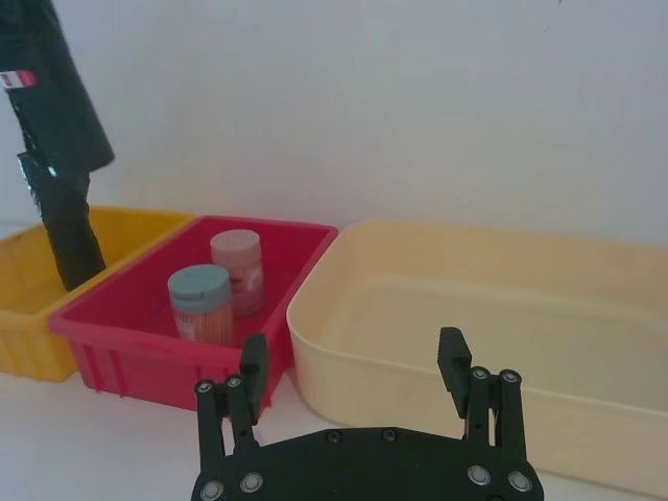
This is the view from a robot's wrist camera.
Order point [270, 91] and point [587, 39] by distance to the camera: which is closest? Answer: point [587, 39]
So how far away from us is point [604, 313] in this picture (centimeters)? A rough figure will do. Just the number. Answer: 42
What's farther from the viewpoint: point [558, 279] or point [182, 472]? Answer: point [558, 279]
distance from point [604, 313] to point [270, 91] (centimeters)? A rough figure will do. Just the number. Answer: 45
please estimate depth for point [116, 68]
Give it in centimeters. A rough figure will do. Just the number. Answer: 54
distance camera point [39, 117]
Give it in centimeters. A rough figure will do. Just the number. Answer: 33
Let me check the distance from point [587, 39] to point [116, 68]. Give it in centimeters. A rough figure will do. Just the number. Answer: 55
